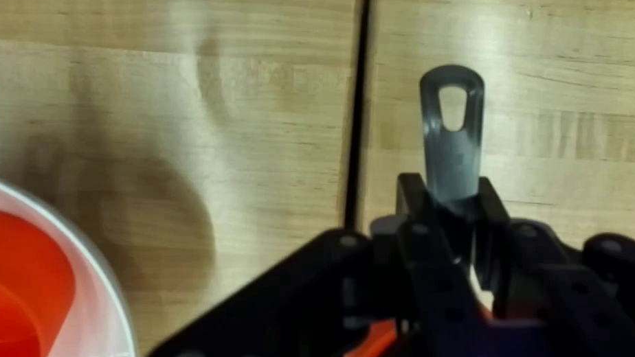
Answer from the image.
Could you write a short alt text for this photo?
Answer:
A black gripper holds a grey piece with a hole in its end above a wooden surface.
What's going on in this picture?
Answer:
A black gripper is holding a grey, flat-ended object with a slot in it over a light wooden surface, with a white-rimmed container showing red-orange inside at the left.
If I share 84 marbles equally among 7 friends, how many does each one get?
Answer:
Each friend gets 12 marbles.
How much deeper does the spot at pixel column 186, row 59 sit in the image than the point at column 453, row 153? Tell me briefly.
Answer:
Looks like 4.8 inches.
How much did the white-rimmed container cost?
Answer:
Can't tell from a photo.
I want to know how far the spot at pixel column 46, row 150 is from the camera. Answer in a sentence.
Answer:
That's 11.0 inches.
